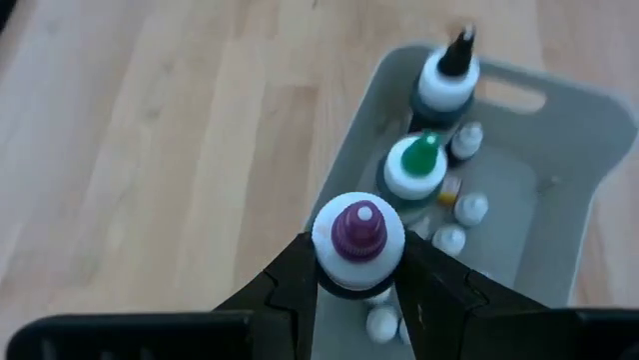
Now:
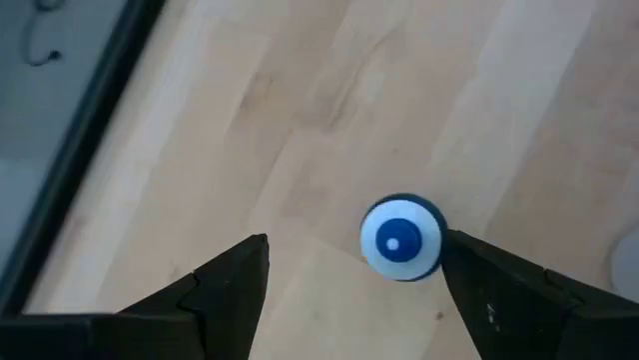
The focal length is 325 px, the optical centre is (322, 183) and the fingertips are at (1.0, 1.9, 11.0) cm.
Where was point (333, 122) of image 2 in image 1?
[87, 276]
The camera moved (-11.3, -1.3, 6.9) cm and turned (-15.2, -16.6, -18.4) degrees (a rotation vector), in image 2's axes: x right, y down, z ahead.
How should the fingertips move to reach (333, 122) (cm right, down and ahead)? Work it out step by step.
Match in image 1: (87, 276)
Lens distortion: small
Without the rotation = (87, 276) rotated by (15.2, 16.6, 18.4) degrees = (208, 129)
Shift in x = 208 - 333 = -125 px
Pixels from centre = 208 - 322 = -114 px
Depth = (focal length · move right - pixels from centre · move ahead) / shift = (325 · (-11.3) - (-114) · 6.9) / (-125) = (-3672.5 - (-786.6)) / (-125) = -2885.9 / (-125) = 23.1 cm
Right of the camera = (x - centre x) · depth / focal length = (333 - 322) · 23.1 / 325 = 0.8 cm
Down from the camera = (y - centre y) · depth / focal length = (122 - 183) · 23.1 / 325 = -4.3 cm
Offset = (right, down, depth) - fingertips = (0.8, -4.3, 23.1) - (1.0, 1.9, 11.0) = (-0.2, -6.2, 12.1) cm
If I closed now, would that point be between the fingertips? no
